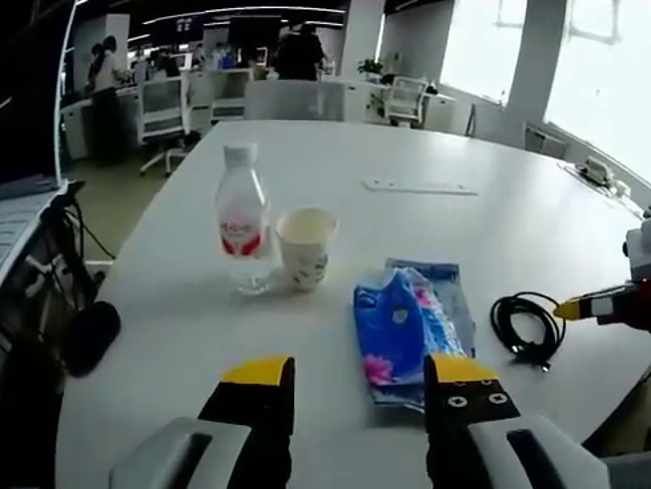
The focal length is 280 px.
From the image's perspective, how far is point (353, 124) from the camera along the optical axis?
3.351 ft

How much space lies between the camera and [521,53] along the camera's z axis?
210.7 cm

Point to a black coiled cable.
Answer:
[527,325]

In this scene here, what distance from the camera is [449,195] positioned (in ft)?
1.902

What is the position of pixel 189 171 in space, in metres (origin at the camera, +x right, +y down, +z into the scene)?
(-0.322, -0.166, 0.590)

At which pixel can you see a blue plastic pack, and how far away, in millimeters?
(401,331), 266 millimeters

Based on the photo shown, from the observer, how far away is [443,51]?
3.606m

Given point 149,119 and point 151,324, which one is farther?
point 149,119

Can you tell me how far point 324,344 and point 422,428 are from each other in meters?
0.129

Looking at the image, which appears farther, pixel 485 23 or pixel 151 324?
pixel 485 23

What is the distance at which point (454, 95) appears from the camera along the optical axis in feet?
11.447

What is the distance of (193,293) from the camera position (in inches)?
12.37

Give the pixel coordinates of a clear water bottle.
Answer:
[241, 219]

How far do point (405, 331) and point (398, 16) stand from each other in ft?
23.778

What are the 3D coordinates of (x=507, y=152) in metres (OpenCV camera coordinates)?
(0.813, -0.416, 1.028)

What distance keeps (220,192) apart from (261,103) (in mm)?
948

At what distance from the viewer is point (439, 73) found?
382.9 cm

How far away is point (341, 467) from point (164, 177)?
267.1 cm

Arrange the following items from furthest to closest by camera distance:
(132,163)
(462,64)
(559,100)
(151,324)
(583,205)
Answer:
(462,64), (132,163), (559,100), (583,205), (151,324)

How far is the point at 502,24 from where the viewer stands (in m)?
2.281

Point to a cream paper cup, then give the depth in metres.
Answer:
(304,247), 0.285 metres
